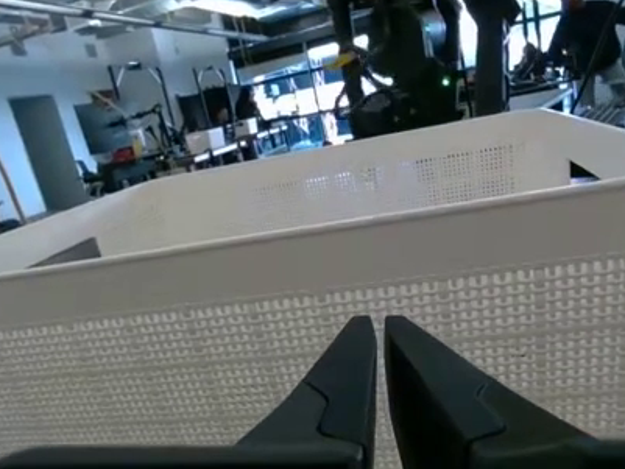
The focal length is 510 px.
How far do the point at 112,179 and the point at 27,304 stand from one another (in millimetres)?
4089

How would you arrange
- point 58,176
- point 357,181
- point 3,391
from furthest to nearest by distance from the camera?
1. point 58,176
2. point 357,181
3. point 3,391

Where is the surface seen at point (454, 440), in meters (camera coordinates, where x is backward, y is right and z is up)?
(-0.063, 0.018, -0.026)

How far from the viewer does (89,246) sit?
1.308 feet

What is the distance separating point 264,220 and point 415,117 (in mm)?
202

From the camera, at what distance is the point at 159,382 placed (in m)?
0.203

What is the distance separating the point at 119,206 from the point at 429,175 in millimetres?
266

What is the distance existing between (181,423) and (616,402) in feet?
0.544

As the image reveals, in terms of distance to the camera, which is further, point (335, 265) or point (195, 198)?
point (195, 198)

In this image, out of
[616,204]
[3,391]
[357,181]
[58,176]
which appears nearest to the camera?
[616,204]

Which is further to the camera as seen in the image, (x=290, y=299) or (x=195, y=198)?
(x=195, y=198)

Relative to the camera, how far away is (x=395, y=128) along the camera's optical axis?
53.3 cm

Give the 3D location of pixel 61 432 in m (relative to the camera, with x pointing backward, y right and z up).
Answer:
(-0.225, -0.112, -0.088)

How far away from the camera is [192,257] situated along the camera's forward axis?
17.7 cm

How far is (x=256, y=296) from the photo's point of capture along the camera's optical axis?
0.584 feet

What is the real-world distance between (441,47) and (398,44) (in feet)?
0.214

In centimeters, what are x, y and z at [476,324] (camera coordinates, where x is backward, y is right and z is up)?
(-16.8, 5.5, -3.1)

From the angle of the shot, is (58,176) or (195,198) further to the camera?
(58,176)

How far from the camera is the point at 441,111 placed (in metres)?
0.541

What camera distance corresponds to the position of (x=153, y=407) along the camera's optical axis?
8.23 inches

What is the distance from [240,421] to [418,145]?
11.31 inches

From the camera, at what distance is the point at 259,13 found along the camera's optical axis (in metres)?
5.329

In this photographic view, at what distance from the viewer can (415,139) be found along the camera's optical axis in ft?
1.374
